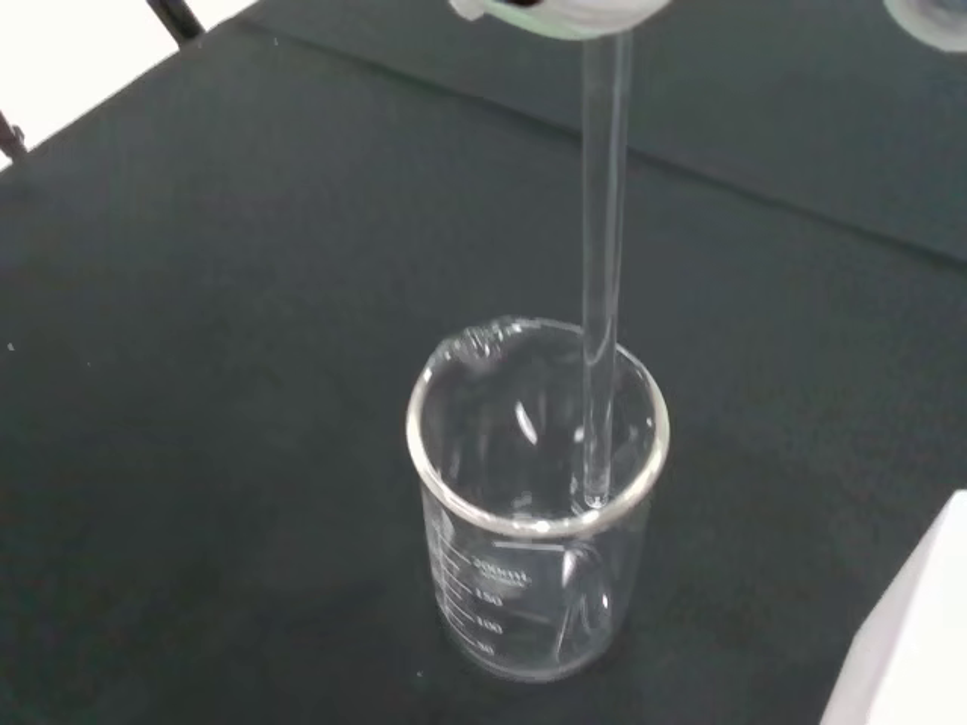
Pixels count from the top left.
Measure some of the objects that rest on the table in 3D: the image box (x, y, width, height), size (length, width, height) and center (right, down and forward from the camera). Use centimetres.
- clear glass beaker: [406, 317, 263, 364], [6.8, 6.4, 9.5], [1.5, 4.5, 27.5] cm

